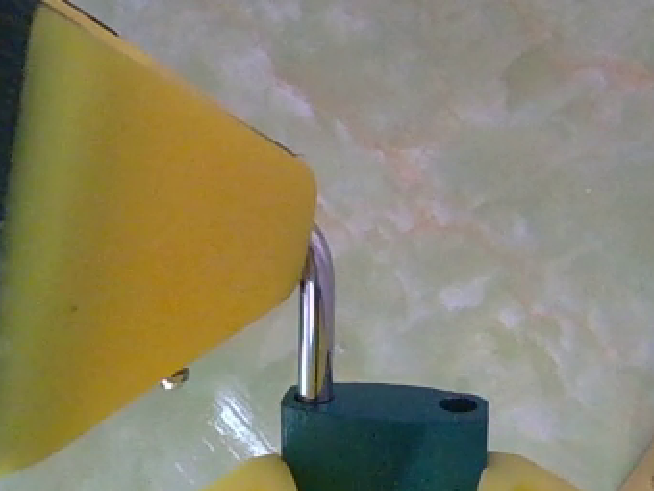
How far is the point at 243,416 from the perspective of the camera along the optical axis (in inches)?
9.13

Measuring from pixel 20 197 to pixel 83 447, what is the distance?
22.0cm

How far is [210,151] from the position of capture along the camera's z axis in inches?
2.63

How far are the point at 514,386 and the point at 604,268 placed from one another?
3.9 cm

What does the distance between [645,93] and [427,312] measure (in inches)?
3.34

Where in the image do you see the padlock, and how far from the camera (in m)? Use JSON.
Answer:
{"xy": [385, 486], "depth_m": 0.086}

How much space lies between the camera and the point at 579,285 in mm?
197

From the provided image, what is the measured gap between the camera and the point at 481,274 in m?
0.208

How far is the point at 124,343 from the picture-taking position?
0.063 m

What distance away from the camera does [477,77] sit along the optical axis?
217 millimetres

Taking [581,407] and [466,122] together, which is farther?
[466,122]

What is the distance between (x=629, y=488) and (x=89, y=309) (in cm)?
15.8

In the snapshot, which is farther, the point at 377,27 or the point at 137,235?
the point at 377,27

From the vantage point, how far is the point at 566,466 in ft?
0.630

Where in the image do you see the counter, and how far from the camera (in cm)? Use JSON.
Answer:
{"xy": [618, 35], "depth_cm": 20.2}

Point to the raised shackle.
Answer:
[312,326]

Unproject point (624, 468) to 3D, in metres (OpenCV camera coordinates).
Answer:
(0.075, 0.056, 0.186)

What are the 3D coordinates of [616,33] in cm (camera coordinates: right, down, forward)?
(8.1, -5.9, 20.2)

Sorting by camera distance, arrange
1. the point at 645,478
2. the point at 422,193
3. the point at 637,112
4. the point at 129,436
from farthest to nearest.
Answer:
the point at 129,436, the point at 422,193, the point at 637,112, the point at 645,478

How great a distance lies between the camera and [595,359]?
19.3 centimetres
